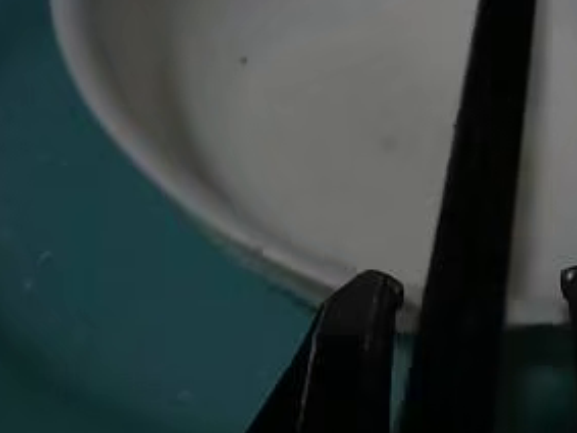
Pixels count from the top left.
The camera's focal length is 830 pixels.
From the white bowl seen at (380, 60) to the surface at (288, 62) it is 0.9 in.
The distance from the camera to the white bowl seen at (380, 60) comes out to 8.1 in.
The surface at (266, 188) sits 7.3 in from the camera.
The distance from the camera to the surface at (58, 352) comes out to 6.7 in.
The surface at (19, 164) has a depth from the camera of 7.7 in.
